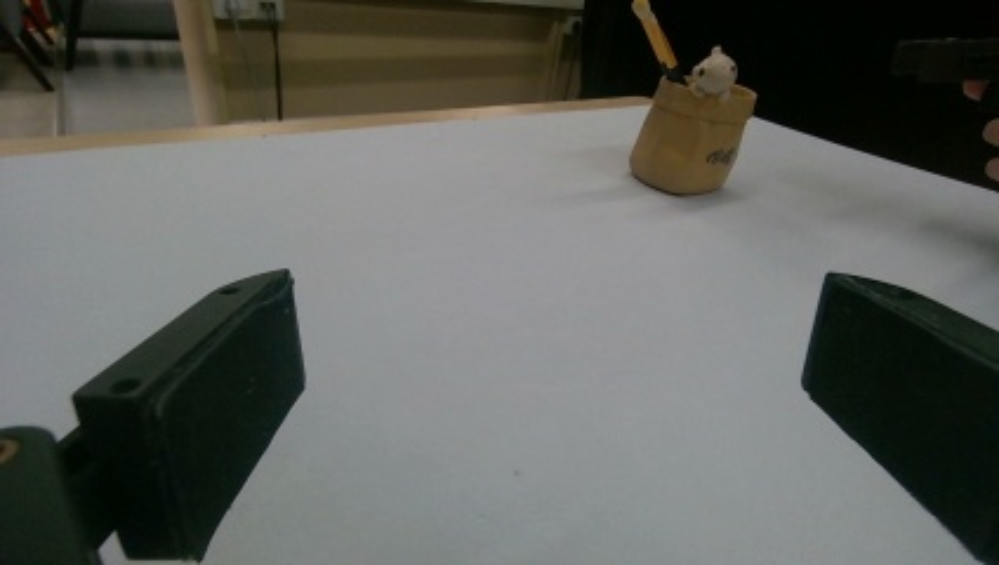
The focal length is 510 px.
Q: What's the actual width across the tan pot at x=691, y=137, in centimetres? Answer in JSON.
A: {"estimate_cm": 7.4}
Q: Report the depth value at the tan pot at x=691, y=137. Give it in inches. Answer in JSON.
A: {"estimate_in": 14.9}
